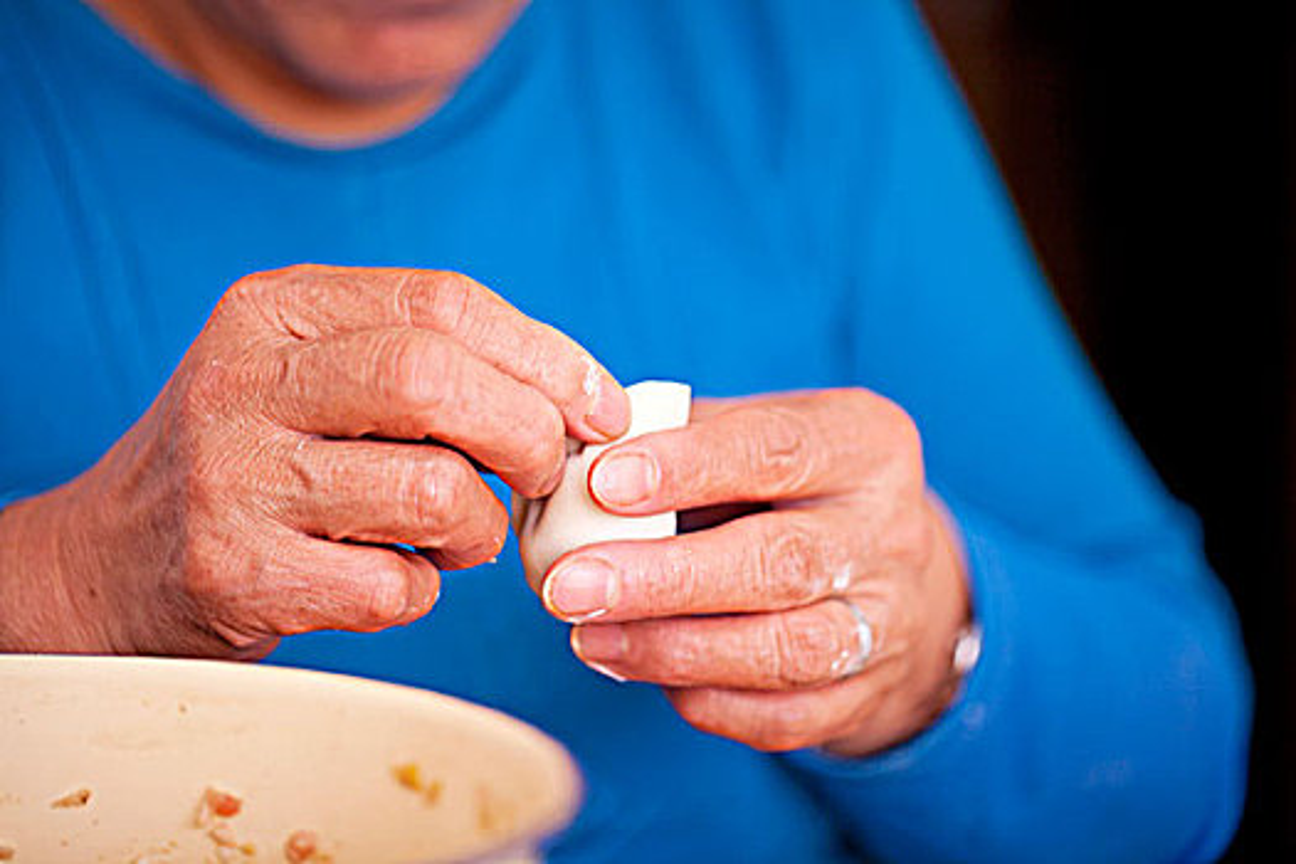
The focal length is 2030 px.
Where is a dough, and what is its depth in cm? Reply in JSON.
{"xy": [573, 490], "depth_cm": 42.0}
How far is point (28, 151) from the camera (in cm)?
51.1
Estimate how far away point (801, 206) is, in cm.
57.3
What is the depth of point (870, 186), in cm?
58.1
